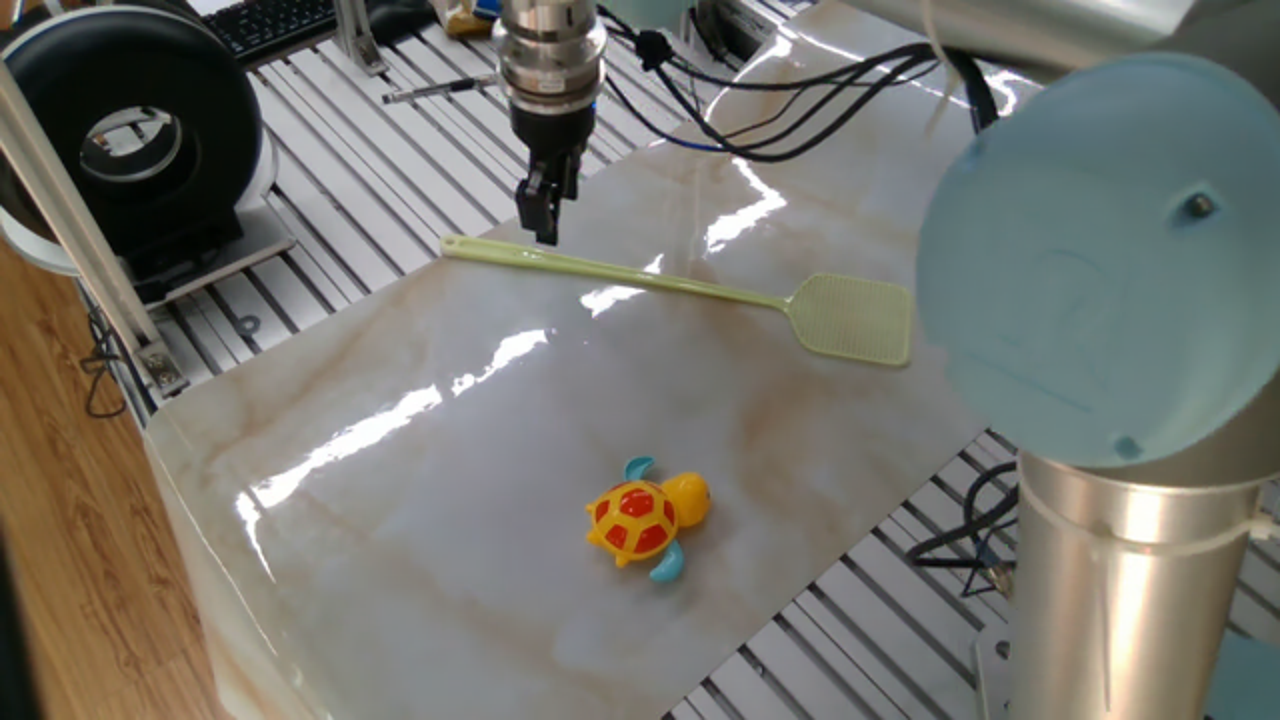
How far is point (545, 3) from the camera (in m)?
0.669
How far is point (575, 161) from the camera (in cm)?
86.6
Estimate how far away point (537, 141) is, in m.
0.770
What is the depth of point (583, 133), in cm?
77.5
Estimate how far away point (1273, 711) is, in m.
0.538
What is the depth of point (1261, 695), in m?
0.545
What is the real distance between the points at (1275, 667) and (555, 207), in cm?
62.2
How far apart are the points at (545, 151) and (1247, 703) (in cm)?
62.1
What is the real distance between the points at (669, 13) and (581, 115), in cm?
20.1
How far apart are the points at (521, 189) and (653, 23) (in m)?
0.247
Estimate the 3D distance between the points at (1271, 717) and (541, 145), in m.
0.637
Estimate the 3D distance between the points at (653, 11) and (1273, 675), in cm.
54.6
